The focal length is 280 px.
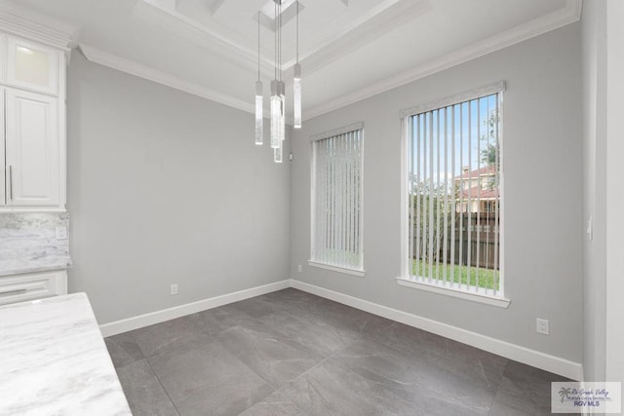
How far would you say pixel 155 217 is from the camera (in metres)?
3.18

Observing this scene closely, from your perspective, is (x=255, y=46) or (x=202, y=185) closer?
(x=255, y=46)

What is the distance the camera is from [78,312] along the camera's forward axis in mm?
1140

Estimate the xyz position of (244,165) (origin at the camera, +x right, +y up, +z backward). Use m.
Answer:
(-0.96, 0.61, -3.99)

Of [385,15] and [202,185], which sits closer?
[385,15]

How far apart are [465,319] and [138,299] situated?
11.1 feet

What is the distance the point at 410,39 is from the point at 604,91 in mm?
1791

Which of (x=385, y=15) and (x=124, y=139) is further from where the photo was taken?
(x=124, y=139)

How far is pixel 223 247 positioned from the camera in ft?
12.4

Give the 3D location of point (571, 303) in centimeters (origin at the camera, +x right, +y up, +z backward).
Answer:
(199, -73, -216)

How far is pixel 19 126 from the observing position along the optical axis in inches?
85.0

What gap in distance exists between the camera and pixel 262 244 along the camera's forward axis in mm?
4250

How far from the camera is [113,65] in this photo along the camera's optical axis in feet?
9.37

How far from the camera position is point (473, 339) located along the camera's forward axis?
2.64 meters

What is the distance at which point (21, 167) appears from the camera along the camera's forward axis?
2.18 meters

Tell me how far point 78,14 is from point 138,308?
9.04 ft

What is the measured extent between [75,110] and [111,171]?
0.62 metres

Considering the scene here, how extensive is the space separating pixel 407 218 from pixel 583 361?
1767mm

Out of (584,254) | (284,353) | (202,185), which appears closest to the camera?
(584,254)

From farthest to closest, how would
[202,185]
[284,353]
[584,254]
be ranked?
[202,185] > [284,353] > [584,254]

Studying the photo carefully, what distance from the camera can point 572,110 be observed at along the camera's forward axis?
2.15 m

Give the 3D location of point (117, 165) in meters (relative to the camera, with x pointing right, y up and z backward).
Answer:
(-2.01, 0.44, -2.92)

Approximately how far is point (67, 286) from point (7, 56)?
6.34 ft
